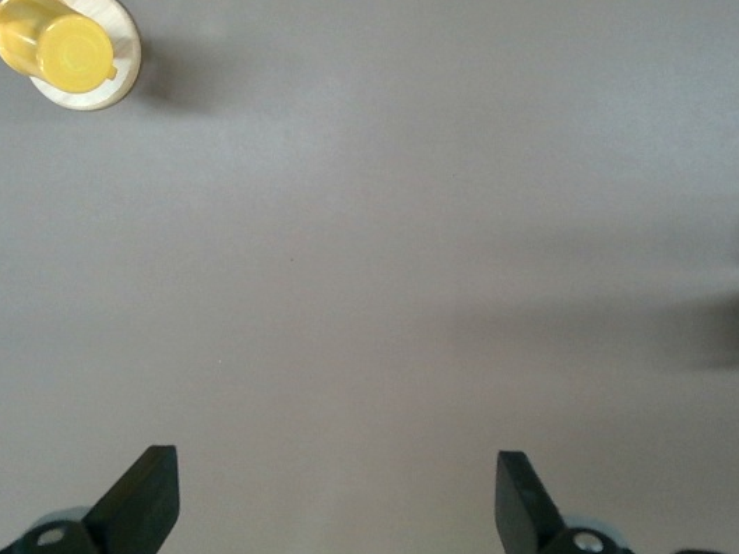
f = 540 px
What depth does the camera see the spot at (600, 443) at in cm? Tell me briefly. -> The depth at the spot at (600, 443) is 65.2 centimetres.
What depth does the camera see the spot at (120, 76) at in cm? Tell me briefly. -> The depth at the spot at (120, 76) is 57.1 centimetres.
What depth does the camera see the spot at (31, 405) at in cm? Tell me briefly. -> The depth at the spot at (31, 405) is 68.3 centimetres.
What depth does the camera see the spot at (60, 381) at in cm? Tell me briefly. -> The depth at the spot at (60, 381) is 67.4 centimetres.
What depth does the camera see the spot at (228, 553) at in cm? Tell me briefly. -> The depth at the spot at (228, 553) is 70.8 centimetres.
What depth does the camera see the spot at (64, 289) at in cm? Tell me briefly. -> The depth at the spot at (64, 289) is 65.1 centimetres.
